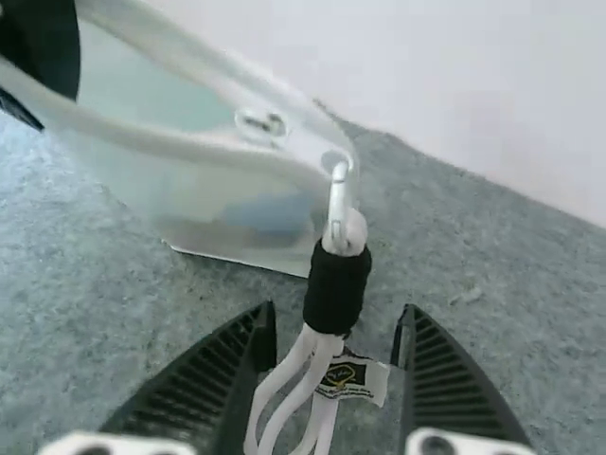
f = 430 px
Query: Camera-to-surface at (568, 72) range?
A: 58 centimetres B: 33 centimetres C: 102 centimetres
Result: B
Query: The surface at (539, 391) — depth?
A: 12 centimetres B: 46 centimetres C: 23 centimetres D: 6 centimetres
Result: C
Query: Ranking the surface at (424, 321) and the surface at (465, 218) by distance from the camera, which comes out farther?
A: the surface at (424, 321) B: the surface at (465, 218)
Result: B
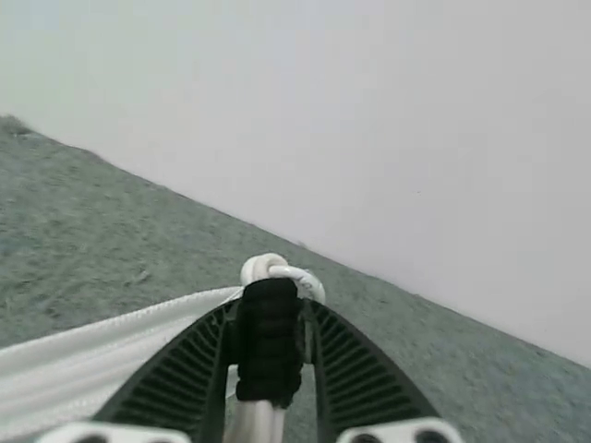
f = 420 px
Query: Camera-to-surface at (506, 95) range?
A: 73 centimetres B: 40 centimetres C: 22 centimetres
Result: B
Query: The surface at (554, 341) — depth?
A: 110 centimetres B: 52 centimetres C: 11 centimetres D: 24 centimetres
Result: B
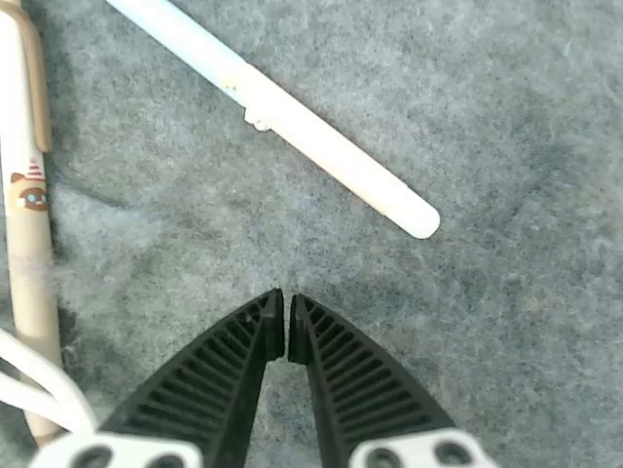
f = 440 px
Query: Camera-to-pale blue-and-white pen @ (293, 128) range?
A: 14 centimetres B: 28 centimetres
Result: A
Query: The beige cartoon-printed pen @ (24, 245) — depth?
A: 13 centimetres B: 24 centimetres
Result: A
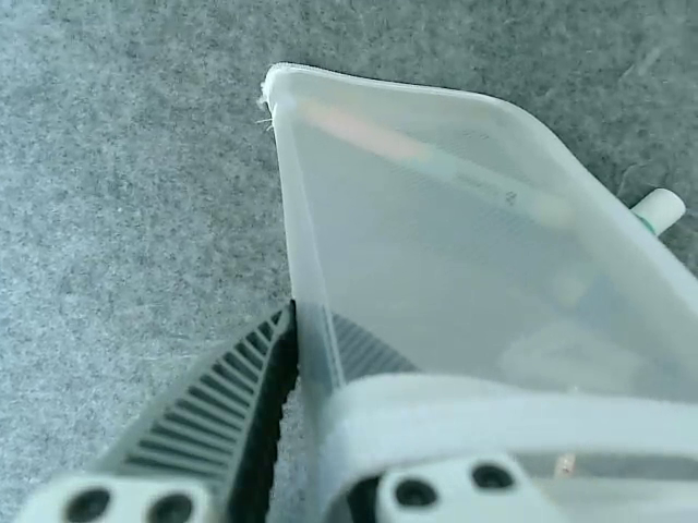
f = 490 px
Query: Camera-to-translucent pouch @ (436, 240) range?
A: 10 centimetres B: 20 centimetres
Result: B
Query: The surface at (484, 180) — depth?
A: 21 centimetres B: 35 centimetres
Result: A
